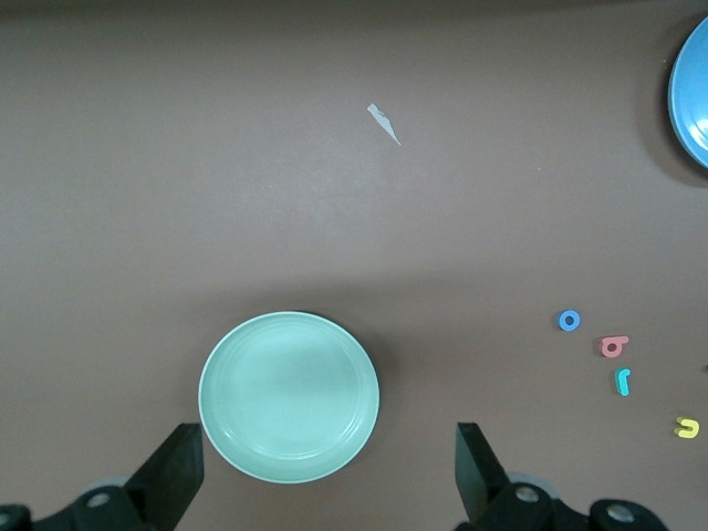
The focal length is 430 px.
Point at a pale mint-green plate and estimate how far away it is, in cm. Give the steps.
Position in the image: (289, 386)
Opposite edges: (199, 397), (378, 397)
Size in the image = 378 − 199 = 179 px
Actual size ≈ 19.8 cm
Depth = focal length × actual size / size in the image = 430 × 19.8 / 179 = 47.6 cm
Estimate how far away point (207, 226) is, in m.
0.475
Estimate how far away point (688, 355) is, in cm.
51.3
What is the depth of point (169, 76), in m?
0.458
